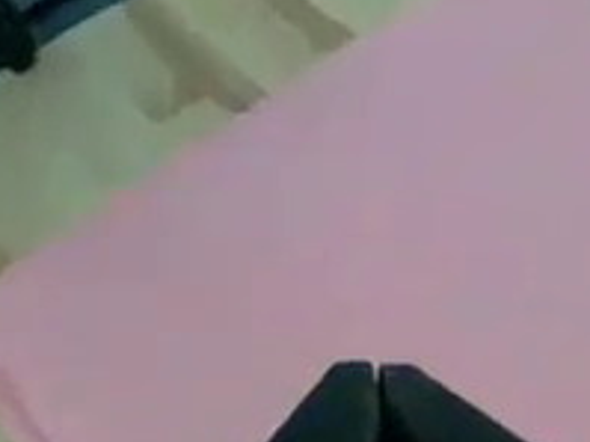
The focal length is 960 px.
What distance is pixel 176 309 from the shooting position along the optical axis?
322 millimetres

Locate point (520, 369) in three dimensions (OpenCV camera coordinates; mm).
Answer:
(67, 44, 285)

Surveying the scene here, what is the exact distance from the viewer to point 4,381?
12.50 inches

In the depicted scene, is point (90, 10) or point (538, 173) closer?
point (538, 173)

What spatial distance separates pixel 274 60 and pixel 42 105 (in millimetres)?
97

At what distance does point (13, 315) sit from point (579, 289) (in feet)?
0.617

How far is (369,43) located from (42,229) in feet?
0.478

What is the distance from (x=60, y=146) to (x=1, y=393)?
10.9 centimetres

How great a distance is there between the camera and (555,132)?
33.9 cm

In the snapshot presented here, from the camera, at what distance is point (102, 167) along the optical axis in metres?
0.372

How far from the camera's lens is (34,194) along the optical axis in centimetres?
36.9

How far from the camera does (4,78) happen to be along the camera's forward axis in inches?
16.34

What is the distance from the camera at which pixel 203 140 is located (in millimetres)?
370

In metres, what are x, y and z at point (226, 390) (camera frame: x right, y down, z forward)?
(-0.021, 0.053, 0.299)

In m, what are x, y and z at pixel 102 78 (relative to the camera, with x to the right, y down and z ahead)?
(-0.080, -0.059, 0.404)

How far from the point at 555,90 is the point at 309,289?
11.8 centimetres

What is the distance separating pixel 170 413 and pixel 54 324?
5.7cm

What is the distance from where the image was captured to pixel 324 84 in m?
0.376

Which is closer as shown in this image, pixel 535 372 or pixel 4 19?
pixel 535 372

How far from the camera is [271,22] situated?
16.04 inches
